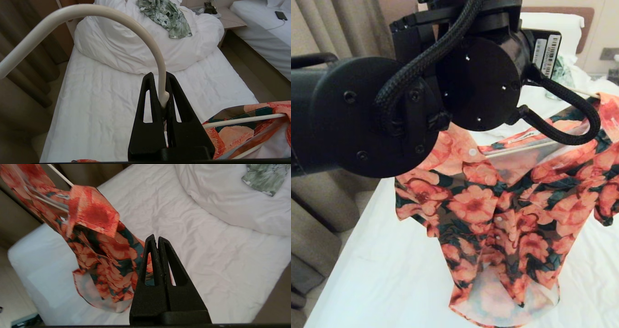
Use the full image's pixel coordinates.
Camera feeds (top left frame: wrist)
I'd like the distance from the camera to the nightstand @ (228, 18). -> Somewhere near 164.9 cm.
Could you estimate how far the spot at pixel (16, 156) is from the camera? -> About 101.2 cm from the camera.
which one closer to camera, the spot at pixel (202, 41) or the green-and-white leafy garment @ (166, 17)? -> The green-and-white leafy garment @ (166, 17), I think.
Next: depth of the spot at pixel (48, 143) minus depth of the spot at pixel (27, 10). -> Something like -73.8 cm.
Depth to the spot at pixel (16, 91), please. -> Close to 115.5 cm.
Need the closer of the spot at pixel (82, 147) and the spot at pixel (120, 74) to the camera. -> The spot at pixel (82, 147) is closer.
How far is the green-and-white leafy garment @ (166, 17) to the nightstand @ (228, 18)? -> Around 114.4 cm, point to point.
